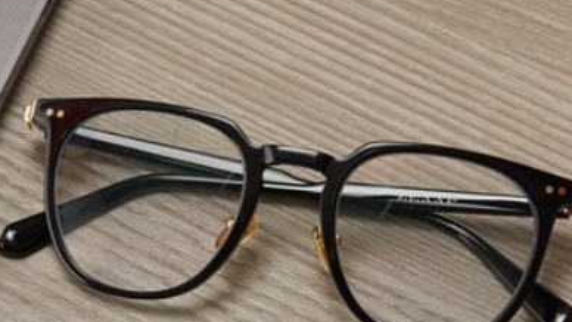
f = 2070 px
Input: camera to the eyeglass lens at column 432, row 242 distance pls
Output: Around 20.9 in.
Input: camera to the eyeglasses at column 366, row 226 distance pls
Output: Around 20.7 in.
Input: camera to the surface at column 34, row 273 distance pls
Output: Around 20.6 in.
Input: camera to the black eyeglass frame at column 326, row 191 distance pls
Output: Around 20.5 in.
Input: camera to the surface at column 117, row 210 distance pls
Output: Around 20.8 in.
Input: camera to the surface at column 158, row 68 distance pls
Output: Around 21.7 in.
